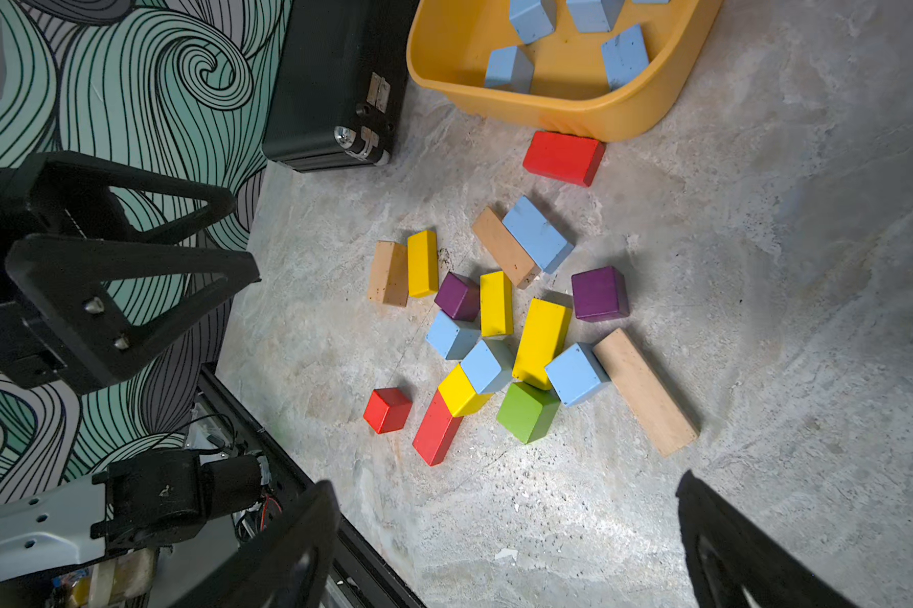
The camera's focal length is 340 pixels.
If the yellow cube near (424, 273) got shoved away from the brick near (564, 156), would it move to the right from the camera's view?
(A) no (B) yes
A
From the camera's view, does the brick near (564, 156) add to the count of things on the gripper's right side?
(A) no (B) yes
B
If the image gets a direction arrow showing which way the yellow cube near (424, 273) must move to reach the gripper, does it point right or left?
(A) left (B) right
B
